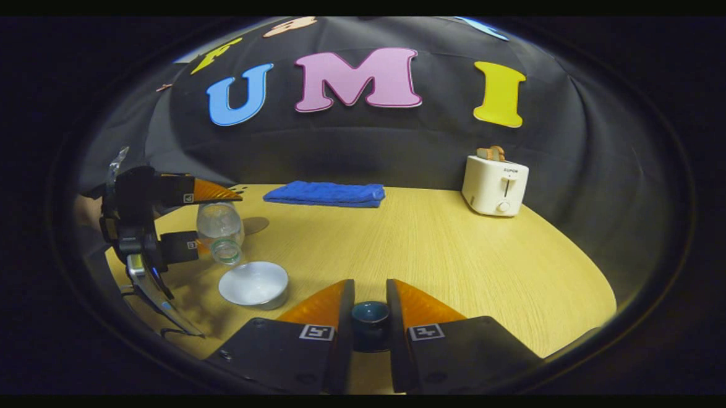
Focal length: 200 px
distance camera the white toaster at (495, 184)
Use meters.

~0.387 m

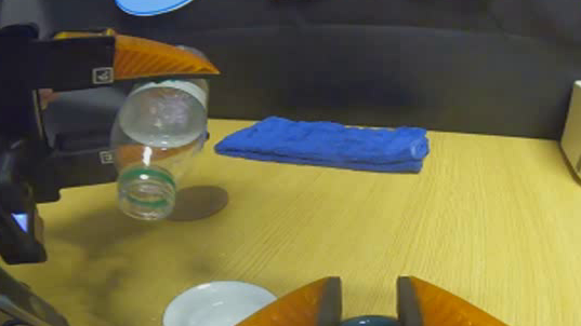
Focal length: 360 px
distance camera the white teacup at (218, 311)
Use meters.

~0.240 m

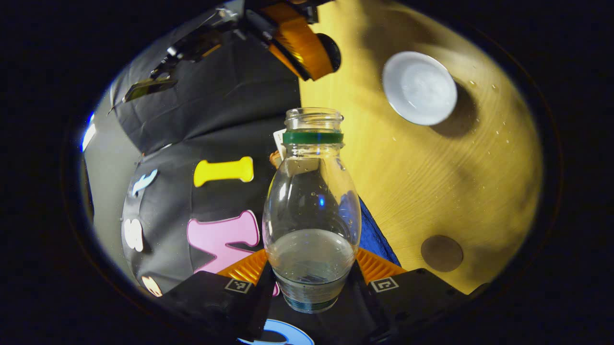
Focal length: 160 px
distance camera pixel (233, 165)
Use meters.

~0.608 m

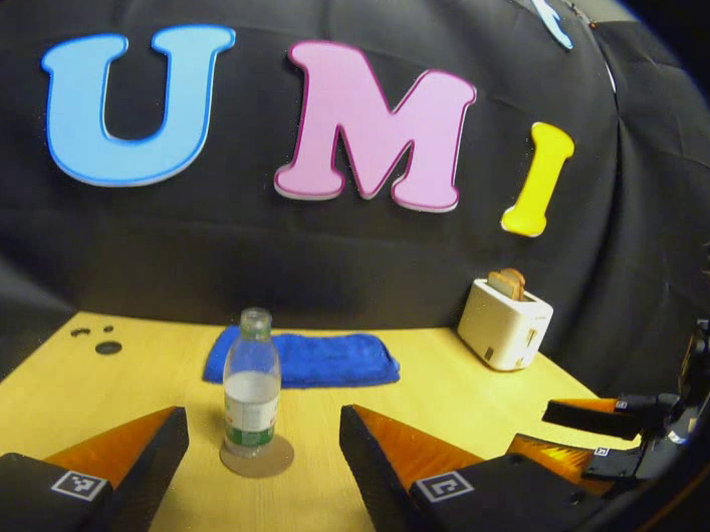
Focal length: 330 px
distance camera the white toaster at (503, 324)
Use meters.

~0.589 m

